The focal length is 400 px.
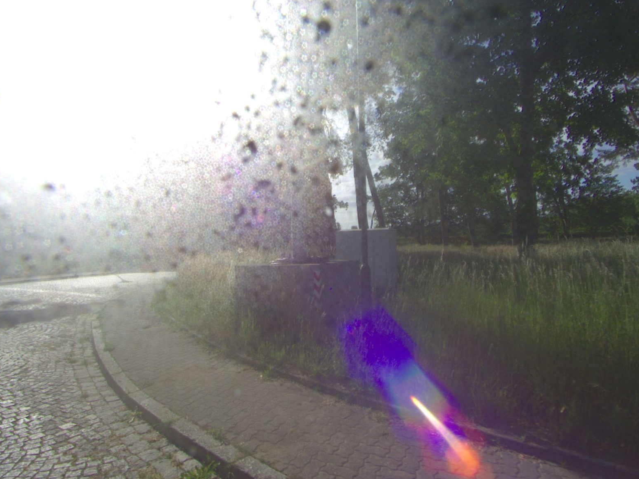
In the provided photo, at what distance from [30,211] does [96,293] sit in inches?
1744

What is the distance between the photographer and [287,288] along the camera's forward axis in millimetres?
5395

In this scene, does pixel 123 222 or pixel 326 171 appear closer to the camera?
pixel 326 171

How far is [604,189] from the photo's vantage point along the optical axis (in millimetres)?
83418

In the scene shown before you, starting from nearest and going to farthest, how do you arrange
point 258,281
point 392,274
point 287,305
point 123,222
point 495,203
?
1. point 287,305
2. point 258,281
3. point 392,274
4. point 495,203
5. point 123,222

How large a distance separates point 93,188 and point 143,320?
40990 mm

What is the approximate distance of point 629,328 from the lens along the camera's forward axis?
3815mm

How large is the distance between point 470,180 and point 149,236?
41.8 metres

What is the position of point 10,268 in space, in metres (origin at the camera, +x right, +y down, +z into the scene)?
(-16.35, 1.48, 20.38)

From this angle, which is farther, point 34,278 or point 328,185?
point 34,278

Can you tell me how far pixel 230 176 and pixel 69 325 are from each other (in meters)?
13.3

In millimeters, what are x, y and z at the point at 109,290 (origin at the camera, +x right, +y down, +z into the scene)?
(-7604, 1768, 14138)

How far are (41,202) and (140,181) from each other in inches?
567

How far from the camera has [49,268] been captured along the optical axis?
22147 millimetres

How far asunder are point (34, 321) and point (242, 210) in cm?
7169

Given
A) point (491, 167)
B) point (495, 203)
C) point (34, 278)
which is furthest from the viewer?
point (34, 278)

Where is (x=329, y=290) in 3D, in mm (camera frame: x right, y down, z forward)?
(128, 660, 5388)

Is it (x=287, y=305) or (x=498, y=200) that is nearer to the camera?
(x=287, y=305)

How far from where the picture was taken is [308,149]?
590 cm

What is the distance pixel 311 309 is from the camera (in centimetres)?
512

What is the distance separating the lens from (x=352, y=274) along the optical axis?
20.1 ft

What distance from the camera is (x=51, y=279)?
18577mm

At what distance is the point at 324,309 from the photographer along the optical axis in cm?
521
